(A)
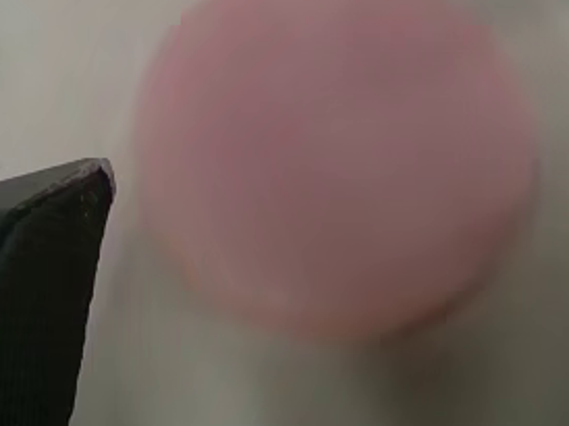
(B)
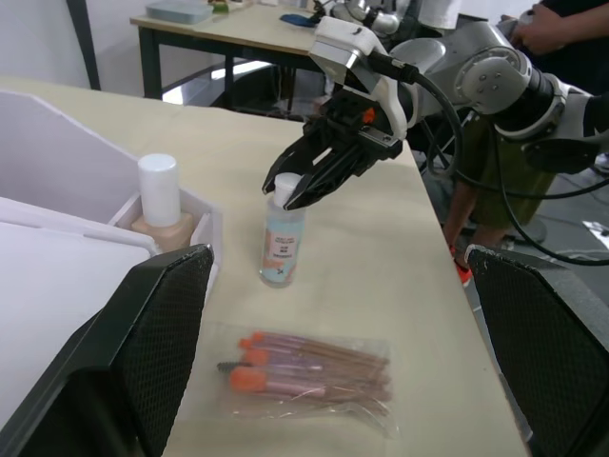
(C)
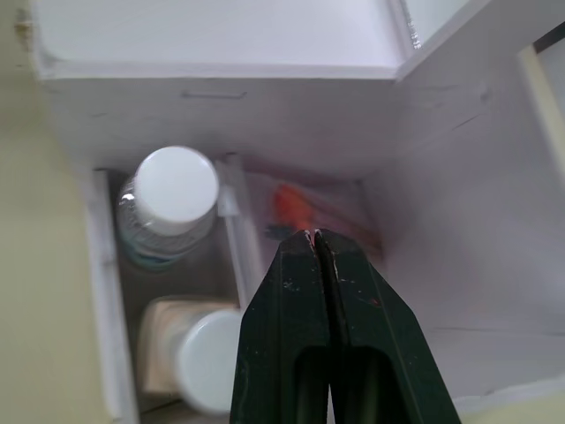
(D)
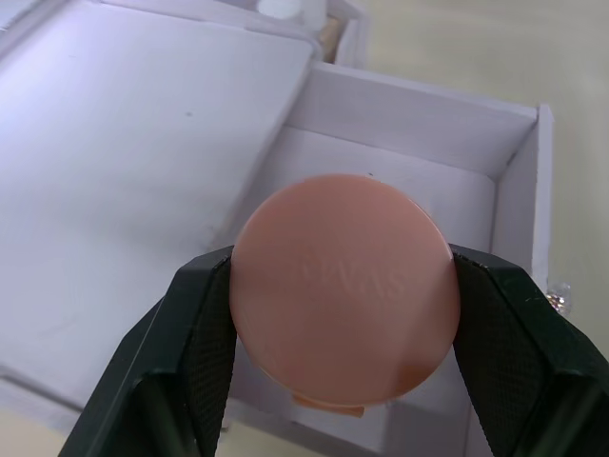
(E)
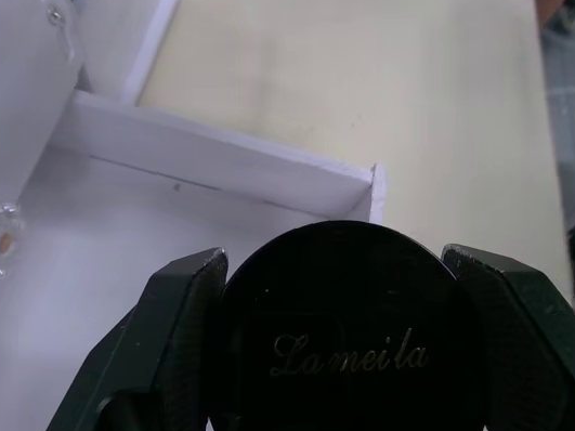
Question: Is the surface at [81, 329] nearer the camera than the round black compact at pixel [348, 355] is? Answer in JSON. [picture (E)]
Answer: {"result": false}

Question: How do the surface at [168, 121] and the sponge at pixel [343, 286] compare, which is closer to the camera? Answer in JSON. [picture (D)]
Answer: {"result": "sponge at pixel [343, 286]"}

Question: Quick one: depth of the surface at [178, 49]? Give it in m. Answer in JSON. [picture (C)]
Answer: {"result_m": 0.104}

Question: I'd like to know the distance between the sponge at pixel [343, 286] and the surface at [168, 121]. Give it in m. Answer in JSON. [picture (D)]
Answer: {"result_m": 0.093}

